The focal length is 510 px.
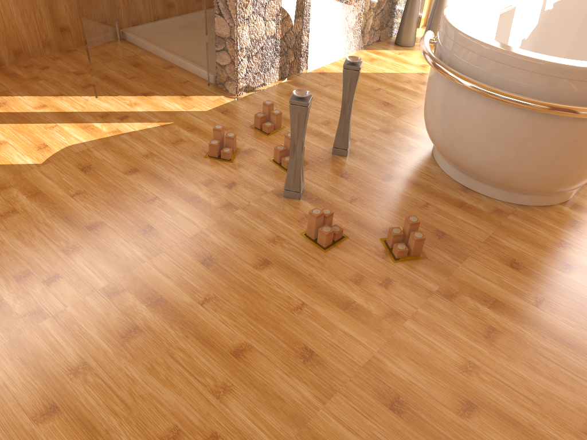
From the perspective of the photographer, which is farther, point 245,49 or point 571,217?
point 245,49

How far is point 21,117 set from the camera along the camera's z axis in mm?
2606

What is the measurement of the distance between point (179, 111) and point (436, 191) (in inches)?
56.1

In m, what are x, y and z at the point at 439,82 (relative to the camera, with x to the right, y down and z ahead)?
(0.62, -0.58, 2.15)

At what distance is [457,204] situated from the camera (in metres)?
2.26

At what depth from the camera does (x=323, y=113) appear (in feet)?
9.37

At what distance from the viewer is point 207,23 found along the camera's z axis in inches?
110

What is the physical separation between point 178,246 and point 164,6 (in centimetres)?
248

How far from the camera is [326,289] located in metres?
1.81

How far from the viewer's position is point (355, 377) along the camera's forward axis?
5.03 feet

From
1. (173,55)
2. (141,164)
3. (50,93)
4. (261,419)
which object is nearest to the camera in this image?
(261,419)

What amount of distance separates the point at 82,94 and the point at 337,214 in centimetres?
168

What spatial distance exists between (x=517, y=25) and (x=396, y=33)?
124cm

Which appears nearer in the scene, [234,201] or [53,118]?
[234,201]

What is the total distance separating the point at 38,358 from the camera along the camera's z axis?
1.51m

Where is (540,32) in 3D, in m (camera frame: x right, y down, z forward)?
(1.49, -1.13, 3.06)

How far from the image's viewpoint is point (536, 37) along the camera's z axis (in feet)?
10.0

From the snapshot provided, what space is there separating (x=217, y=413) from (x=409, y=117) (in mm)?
2042

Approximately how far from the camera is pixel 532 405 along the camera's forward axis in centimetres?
150

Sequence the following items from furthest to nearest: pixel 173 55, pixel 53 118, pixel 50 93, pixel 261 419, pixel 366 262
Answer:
1. pixel 173 55
2. pixel 50 93
3. pixel 53 118
4. pixel 366 262
5. pixel 261 419

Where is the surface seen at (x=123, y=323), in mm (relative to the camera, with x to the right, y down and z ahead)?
(-547, 333, 1635)

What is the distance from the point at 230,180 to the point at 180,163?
0.89 feet

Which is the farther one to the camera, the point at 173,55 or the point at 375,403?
the point at 173,55
